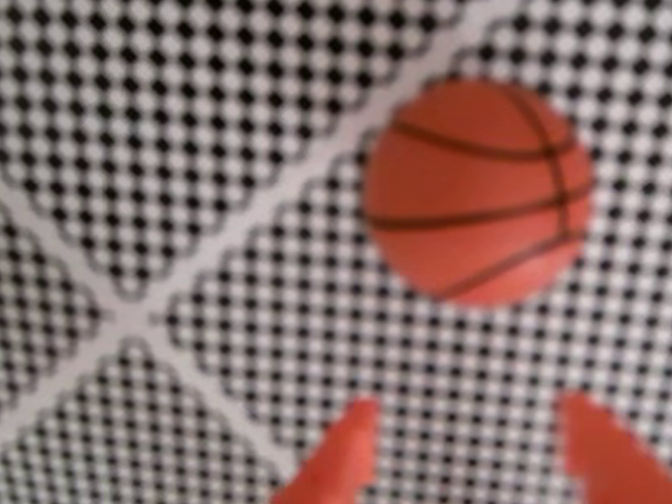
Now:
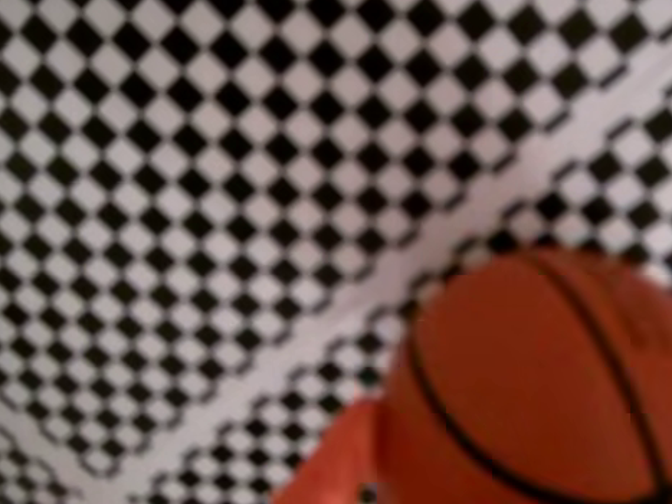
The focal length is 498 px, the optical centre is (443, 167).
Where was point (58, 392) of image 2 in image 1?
[105, 228]
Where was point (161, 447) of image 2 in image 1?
[179, 270]
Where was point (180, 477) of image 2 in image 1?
[192, 297]
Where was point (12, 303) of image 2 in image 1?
[78, 154]
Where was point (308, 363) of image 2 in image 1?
[289, 200]
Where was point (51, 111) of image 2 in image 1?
[122, 11]
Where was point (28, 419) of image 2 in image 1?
[78, 251]
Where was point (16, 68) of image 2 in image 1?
out of view
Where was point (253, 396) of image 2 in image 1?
[249, 228]
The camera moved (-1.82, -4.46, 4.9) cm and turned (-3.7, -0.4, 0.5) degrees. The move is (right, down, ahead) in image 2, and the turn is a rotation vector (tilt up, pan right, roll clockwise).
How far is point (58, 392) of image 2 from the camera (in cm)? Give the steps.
Match in image 1: (105, 228)
Lens distortion: small
Corrected for the turn = (105, 228) rotated by (3.7, 0.4, -0.5) degrees = (112, 198)
Disparity in y = 198 - 392 = -194 px
Pixels from centre = 198 - 167 = 31 px
Depth = (focal length * move down - pixels from centre * move ahead) / disparity = (498 * (-4.46) - 31 * 4.9) / (-194) = (-2221.08 - 151.9) / (-194) = -2372.98 / (-194) = 12.2 cm
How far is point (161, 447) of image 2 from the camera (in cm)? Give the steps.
Match in image 1: (179, 270)
Lens distortion: small
Corrected for the turn = (179, 270) rotated by (3.7, 0.4, -0.5) degrees = (187, 239)
Disparity in y = 239 - 447 = -208 px
Pixels from centre = 239 - 167 = 72 px
Depth = (focal length * move down - pixels from centre * move ahead) / disparity = (498 * (-4.46) - 72 * 4.9) / (-208) = (-2221.08 - 352.8) / (-208) = -2573.88 / (-208) = 12.4 cm
